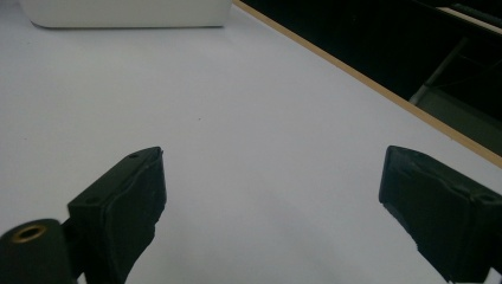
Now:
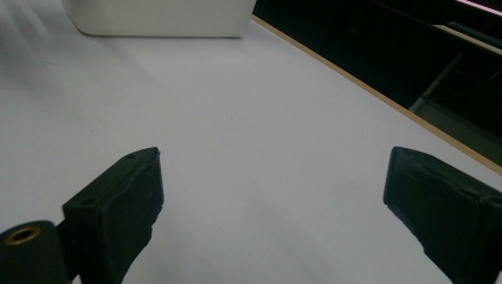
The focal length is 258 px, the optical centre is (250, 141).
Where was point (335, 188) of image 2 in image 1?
[317, 196]
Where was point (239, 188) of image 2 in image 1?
[201, 201]
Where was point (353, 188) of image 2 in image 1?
[338, 195]
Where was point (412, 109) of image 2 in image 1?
[414, 99]
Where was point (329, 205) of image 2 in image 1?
[309, 216]
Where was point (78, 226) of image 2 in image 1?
on the gripper
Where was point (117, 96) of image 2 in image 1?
[69, 97]
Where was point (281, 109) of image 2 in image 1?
[261, 105]
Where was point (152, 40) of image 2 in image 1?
[120, 32]
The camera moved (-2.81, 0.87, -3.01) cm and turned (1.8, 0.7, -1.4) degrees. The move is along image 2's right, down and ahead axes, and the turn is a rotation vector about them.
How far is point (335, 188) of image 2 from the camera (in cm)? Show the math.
In image 1: (317, 196)
Lens distortion: small
Without the rotation = (317, 196) rotated by (-1.8, -0.7, 1.4) degrees = (313, 206)
Shift in x = 313 − 335 = -22 px
Pixels from centre = 313 − 250 = 63 px
Depth = (focal length × move right − pixels from centre × move ahead) / shift = (258 × (-2.81) − 63 × (-3.01)) / (-22) = (-724.98 − (-189.63)) / (-22) = -535.35 / (-22) = 24.3 cm
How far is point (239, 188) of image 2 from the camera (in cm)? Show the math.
In image 1: (201, 201)
Lens distortion: small
Without the rotation = (201, 201) rotated by (-1.8, -0.7, 1.4) degrees = (196, 208)
Shift in x = 196 − 239 = -43 px
Pixels from centre = 196 − 250 = -54 px
Depth = (focal length × move right − pixels from centre × move ahead) / shift = (258 × (-2.81) − (-54) × (-3.01)) / (-43) = (-724.98 − 162.54) / (-43) = -887.52 / (-43) = 20.6 cm
